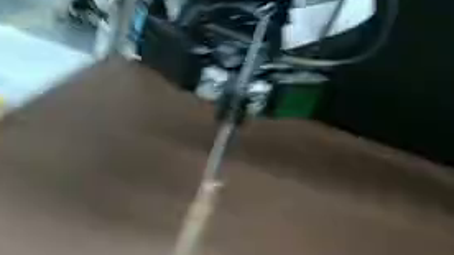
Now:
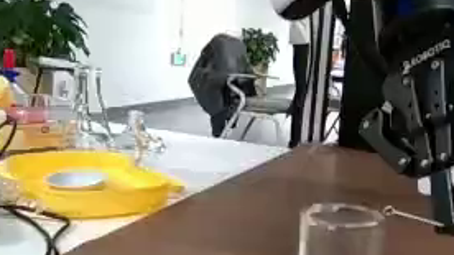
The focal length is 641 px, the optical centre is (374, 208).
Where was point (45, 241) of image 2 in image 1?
out of view
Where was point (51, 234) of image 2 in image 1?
out of view
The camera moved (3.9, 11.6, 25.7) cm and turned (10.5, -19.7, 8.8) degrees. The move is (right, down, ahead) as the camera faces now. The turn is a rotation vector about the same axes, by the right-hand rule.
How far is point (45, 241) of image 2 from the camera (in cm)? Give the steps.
Match in image 1: out of view, so can't triangulate
Depth ≈ 61.1 cm
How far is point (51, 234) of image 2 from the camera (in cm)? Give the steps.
Match in image 1: out of view, so can't triangulate
Depth ≈ 63.4 cm
